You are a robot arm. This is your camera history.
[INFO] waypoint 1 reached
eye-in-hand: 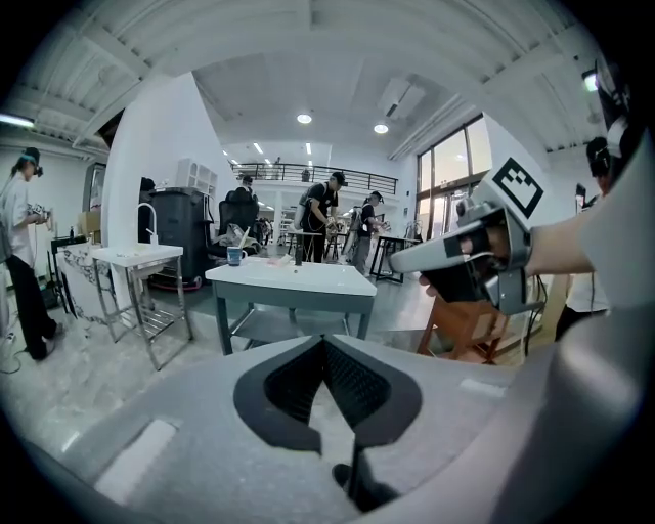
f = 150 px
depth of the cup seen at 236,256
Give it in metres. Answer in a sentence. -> It's 0.70 m away.
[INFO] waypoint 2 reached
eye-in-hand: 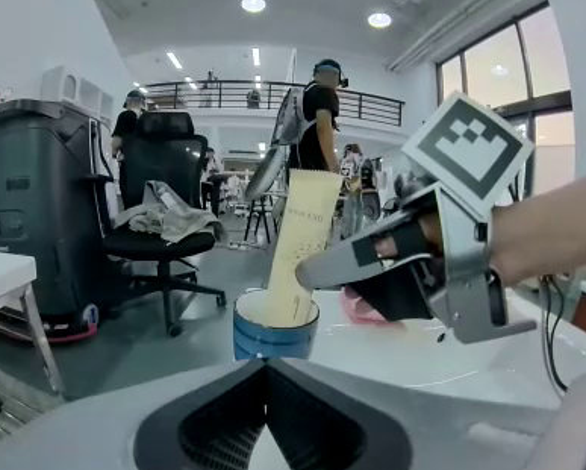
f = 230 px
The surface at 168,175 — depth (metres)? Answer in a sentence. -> It's 1.21 m away.
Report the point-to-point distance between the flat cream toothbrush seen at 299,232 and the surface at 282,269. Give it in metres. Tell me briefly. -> ~0.04 m
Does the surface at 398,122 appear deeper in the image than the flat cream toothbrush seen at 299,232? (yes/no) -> Yes
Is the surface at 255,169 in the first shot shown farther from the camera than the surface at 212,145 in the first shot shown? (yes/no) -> Yes
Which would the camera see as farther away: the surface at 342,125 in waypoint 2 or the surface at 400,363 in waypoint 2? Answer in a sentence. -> The surface at 342,125 in waypoint 2 is more distant.
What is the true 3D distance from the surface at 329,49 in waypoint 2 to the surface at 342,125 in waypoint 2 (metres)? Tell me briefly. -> Estimated: 2.16 m.
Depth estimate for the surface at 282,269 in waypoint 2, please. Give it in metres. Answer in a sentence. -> I'd estimate 0.21 m.
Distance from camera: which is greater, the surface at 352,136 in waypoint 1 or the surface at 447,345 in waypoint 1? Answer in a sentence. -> The surface at 352,136 in waypoint 1 sits farther back.
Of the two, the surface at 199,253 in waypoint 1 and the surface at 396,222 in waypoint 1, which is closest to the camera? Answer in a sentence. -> That's the surface at 199,253 in waypoint 1.
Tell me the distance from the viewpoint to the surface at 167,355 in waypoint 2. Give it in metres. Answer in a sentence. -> The camera is 0.79 m from the surface at 167,355 in waypoint 2.
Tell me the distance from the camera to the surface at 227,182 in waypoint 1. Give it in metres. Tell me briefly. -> 3.59 m or so.
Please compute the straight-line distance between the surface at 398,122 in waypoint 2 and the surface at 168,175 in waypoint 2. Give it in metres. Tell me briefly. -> Around 6.85 m, point to point.
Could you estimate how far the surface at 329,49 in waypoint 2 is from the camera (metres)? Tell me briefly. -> About 5.25 m from the camera.
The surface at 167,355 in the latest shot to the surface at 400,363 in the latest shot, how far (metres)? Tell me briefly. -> Best guess: 0.90 m.
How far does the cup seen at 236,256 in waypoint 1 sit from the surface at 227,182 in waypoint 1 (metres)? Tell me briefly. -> About 4.26 m apart.
